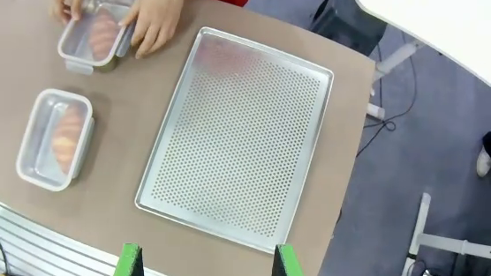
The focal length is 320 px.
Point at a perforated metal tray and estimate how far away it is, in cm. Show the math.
Location: (227, 169)
Edge pixels: (206, 231), (271, 48)
Size in the image = √((271 − 206)² + (231 − 48)²) = 194 px
True size ≈ 40.8 cm
Distance = focal length × true size / size in the image = 320 × 40.8 / 194 = 67.3 cm
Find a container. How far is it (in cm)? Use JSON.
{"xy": [38, 166], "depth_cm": 62.0}
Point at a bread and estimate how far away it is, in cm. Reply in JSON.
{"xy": [70, 126], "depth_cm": 59.9}
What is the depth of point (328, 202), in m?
0.629
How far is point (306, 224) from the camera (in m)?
0.624
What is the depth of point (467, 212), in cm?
150.9
